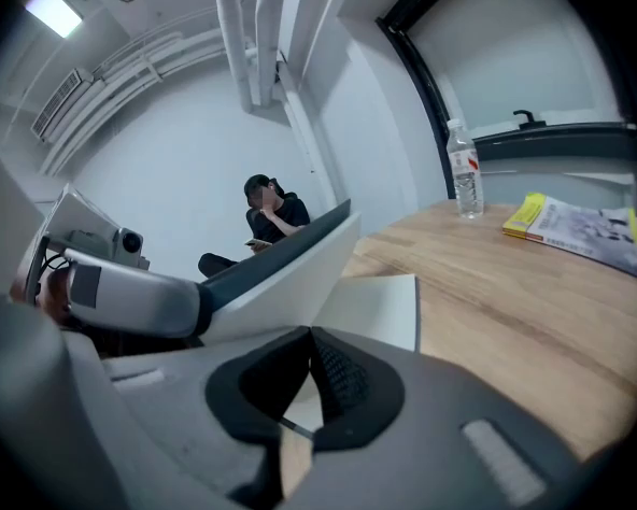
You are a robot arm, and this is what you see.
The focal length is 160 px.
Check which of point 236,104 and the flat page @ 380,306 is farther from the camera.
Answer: point 236,104
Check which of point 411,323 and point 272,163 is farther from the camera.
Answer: point 272,163
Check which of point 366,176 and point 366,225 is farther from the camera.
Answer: point 366,225
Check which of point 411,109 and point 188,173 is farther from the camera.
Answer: point 188,173
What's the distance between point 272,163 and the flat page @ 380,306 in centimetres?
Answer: 169.4
